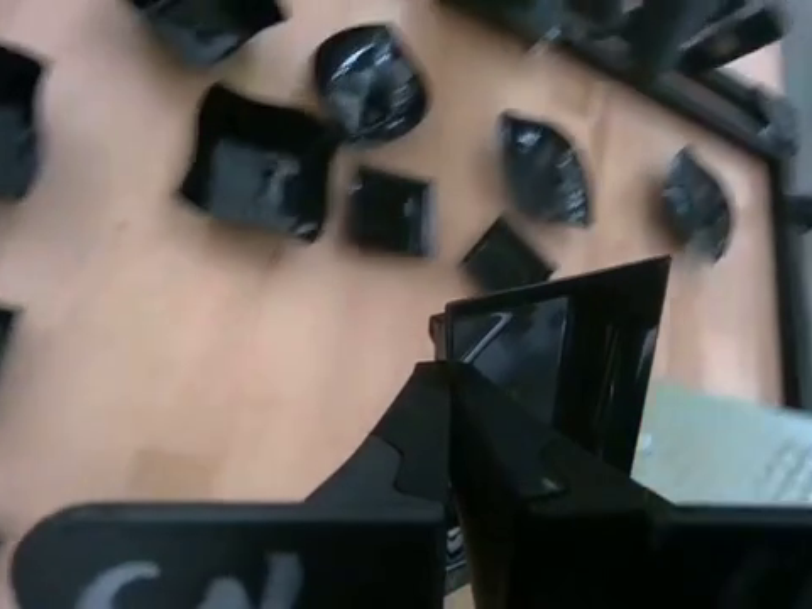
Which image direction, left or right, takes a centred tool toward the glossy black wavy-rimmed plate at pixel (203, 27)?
Left

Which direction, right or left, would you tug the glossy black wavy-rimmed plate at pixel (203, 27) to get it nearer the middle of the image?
Right

